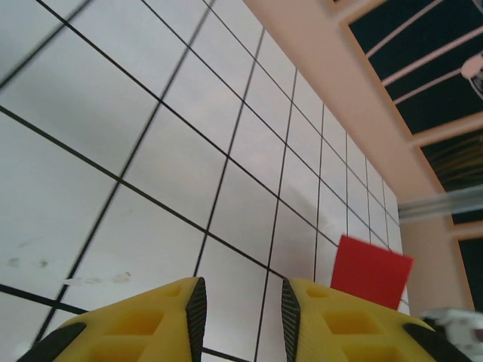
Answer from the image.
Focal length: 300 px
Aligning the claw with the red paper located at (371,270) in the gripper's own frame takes 0.146 meters to the right and 0.165 meters down.
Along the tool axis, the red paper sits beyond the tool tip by 0.188 meters.
